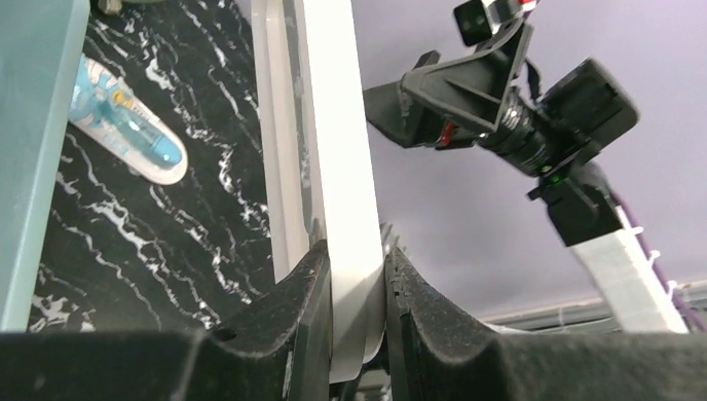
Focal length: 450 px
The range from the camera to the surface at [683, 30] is 568 mm.
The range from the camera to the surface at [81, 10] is 314 mm.
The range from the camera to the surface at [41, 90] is 294 mm.
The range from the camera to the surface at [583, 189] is 415 mm.
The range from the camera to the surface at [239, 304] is 538 mm.
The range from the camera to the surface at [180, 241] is 496 mm.
